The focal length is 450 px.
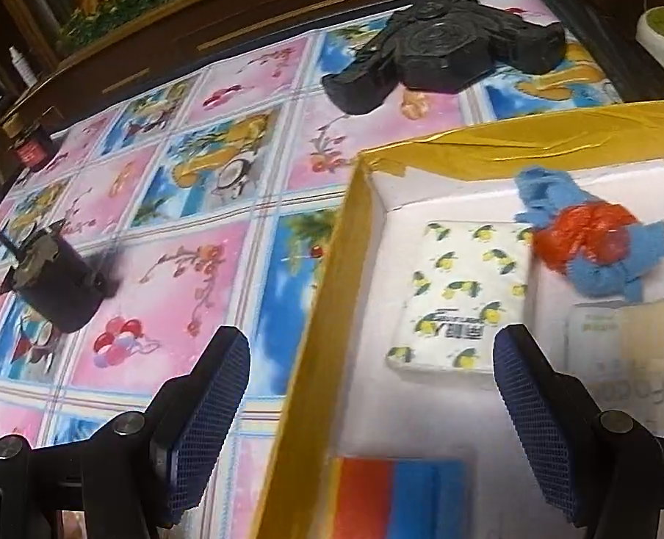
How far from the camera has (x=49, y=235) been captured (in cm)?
29.0

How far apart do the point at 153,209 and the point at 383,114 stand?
8.01 inches

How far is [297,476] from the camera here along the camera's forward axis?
0.527ft

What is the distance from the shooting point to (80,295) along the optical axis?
291 mm

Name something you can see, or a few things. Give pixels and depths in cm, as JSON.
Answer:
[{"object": "tray", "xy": [289, 433], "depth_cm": 16.3}, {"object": "red bag", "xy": [592, 242], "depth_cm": 16.2}, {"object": "lemon-print tissue pack", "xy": [458, 300], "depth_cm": 17.7}, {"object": "small white packet", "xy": [614, 344], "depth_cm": 14.3}]

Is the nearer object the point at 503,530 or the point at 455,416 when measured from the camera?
the point at 503,530

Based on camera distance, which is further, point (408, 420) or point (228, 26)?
point (228, 26)

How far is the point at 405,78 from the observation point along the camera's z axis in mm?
324

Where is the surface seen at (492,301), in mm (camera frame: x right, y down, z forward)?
(63, 13, 171)

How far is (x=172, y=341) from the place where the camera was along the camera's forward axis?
0.857 ft

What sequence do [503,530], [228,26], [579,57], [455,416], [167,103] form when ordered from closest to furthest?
[503,530] < [455,416] < [579,57] < [167,103] < [228,26]

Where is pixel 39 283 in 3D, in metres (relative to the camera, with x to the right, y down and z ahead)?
(-0.201, 0.015, 0.265)

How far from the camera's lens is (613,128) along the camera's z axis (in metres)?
0.187

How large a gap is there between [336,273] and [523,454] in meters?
0.113

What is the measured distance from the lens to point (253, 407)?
0.216m

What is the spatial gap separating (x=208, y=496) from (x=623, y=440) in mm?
186

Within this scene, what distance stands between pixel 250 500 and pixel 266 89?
363 millimetres

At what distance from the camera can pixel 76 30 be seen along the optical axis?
114.0cm
